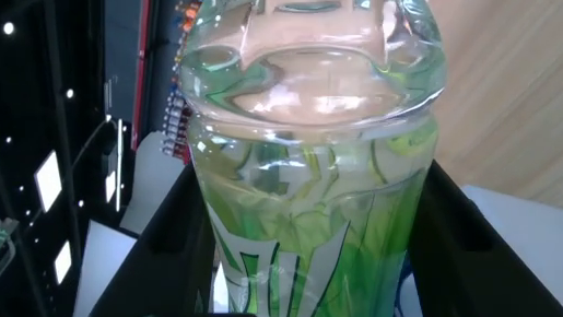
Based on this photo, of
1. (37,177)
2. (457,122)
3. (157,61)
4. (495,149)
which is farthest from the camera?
(37,177)

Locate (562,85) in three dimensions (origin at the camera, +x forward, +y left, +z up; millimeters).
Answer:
(230, -181, 47)

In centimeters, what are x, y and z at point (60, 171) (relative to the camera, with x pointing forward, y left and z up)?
(320.9, 197.8, -11.2)

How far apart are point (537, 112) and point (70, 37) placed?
11.274 ft

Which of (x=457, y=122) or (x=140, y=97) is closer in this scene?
(x=457, y=122)

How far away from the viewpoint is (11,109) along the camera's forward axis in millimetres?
2565

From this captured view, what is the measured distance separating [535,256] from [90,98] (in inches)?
150.09

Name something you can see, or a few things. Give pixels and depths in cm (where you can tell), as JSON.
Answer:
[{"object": "bottle", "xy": [311, 171]}, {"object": "scanner", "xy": [546, 235], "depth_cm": 15.7}]

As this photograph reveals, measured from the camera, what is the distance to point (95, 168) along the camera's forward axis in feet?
12.187

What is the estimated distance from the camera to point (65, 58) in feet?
9.602

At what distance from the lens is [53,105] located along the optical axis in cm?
294.1

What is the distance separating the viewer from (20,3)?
94.99 inches

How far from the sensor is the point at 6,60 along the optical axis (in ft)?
7.938

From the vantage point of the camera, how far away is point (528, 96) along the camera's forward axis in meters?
0.254

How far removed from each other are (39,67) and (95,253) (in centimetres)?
265.1

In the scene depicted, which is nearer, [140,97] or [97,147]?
[140,97]

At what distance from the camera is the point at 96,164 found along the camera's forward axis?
3.719m

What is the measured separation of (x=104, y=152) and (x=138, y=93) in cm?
220.2
